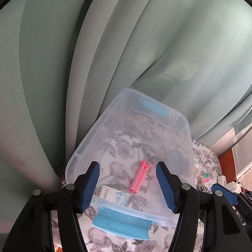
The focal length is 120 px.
**30 cm: is pixel [83, 229] farther than that from the camera? (yes/no)**
No

**Estimate the distance that separates the small medicine box seen at [113, 195] and pixel [157, 73]. Answer in centimeters. Round it. Reply in plain English.**
Pixel [157, 73] lies at a distance from the small medicine box seen at [113, 195] of about 32 cm.

**What's the camera depth reading for pixel [62, 41]? Answer in centimeters. Round it. Reply in plain English.**
Looking through the camera, pixel [62, 41] is about 15 cm away.

**What's the distance to the small medicine box seen at [113, 195] from the camera position? Answer in centimeters. Round it. Reply in plain English.**
The small medicine box seen at [113, 195] has a depth from the camera of 21 cm.

**From the camera's point of view, is pixel [81, 106] more than 70 cm away? (yes/no)**
No

**Not the pixel distance, the real one: how far is pixel [83, 229] from the pink hair roller seen at [140, 176]? Answer in centimeters. Round it. Reply in plain English.**
A straight line from pixel [83, 229] to the pink hair roller seen at [140, 176] would be 20 cm long.

**Nearer to camera: pixel [148, 206], or pixel [132, 64]? Reply in plain English.**
Looking at pixel [148, 206] and pixel [132, 64], the camera sits closer to pixel [148, 206].

**distance from camera to the pink hair roller seen at [140, 176]? Answer in centimeters. Round it. Reply in plain English.**
From the lens, the pink hair roller seen at [140, 176] is about 29 cm away.

